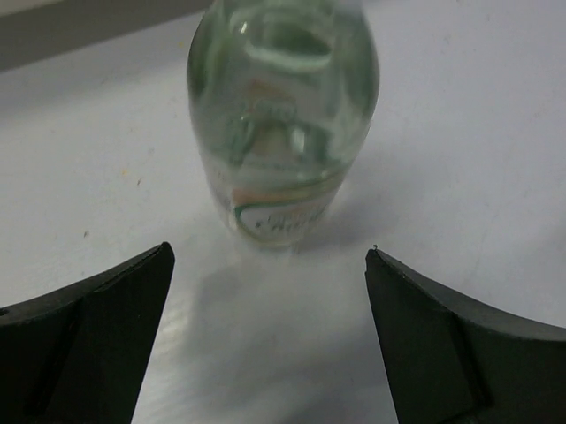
### What's the range from the camera to pixel (276, 236)? [mm] Return JSON.
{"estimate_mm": 171}

### What's the range from the camera to pixel (247, 84)? [mm] Return JSON.
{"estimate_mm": 91}

### What's the range from the camera to pixel (505, 67)? [mm] Return JSON.
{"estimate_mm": 271}

### What's the range from the camera to pixel (545, 253)? [mm] Return JSON.
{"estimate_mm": 216}

### What's the range from the camera to pixel (385, 236)? [mm] Return JSON.
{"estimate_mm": 212}

